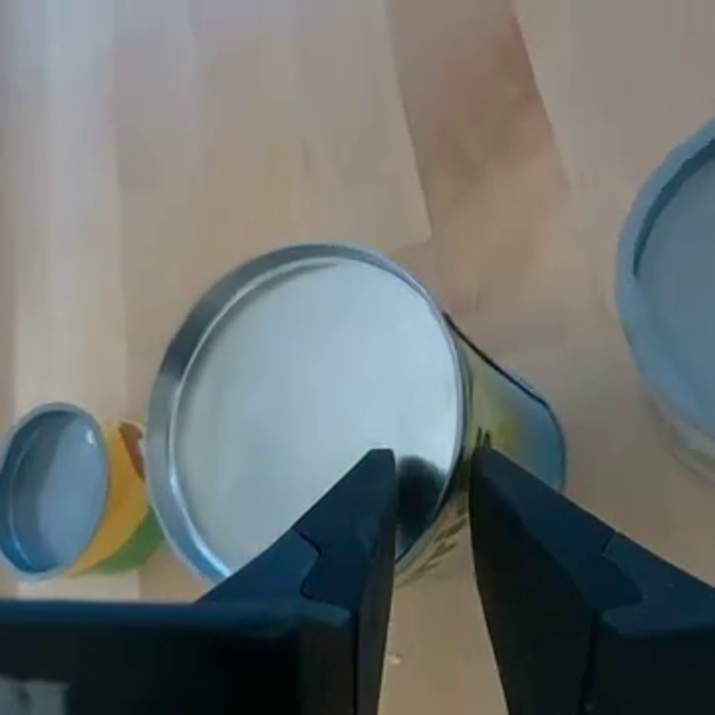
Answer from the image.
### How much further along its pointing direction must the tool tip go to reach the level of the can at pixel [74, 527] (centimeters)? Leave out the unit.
9.9

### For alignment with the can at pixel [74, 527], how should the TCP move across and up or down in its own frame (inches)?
4.6 to the left and 3.1 down

